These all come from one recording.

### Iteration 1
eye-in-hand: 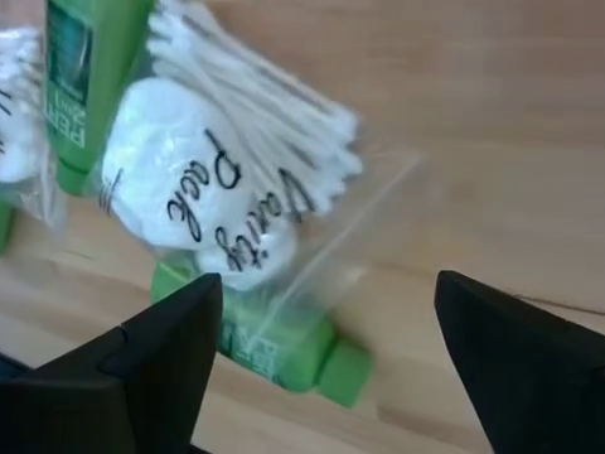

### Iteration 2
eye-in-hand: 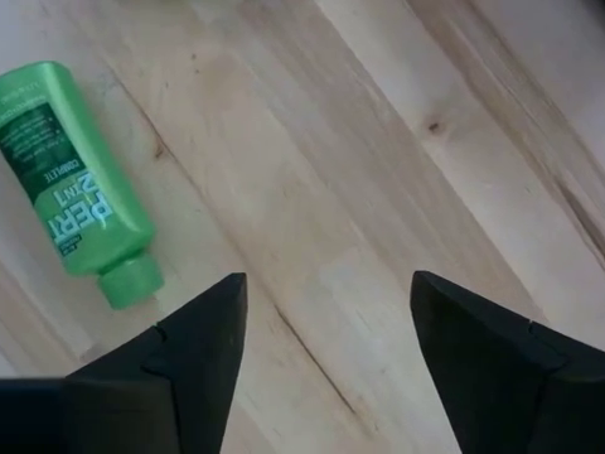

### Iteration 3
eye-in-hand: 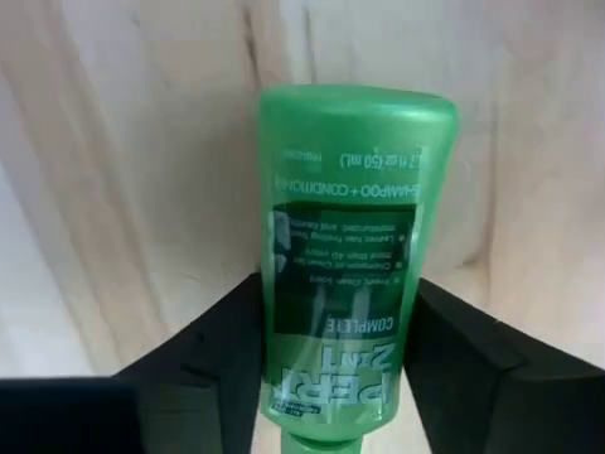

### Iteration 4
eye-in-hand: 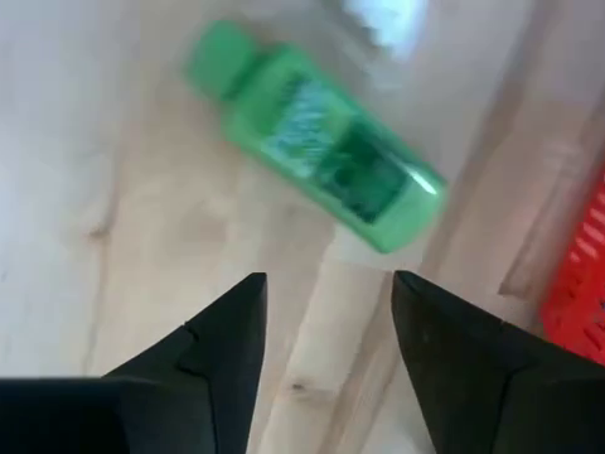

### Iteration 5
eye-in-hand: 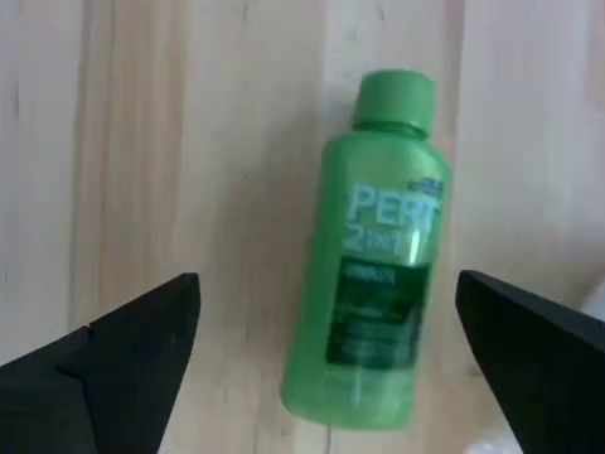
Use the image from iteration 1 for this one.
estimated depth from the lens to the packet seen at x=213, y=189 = 139 mm
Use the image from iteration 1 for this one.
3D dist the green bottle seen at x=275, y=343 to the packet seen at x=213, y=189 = 64 mm
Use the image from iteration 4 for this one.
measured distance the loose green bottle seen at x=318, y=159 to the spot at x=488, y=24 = 82 mm
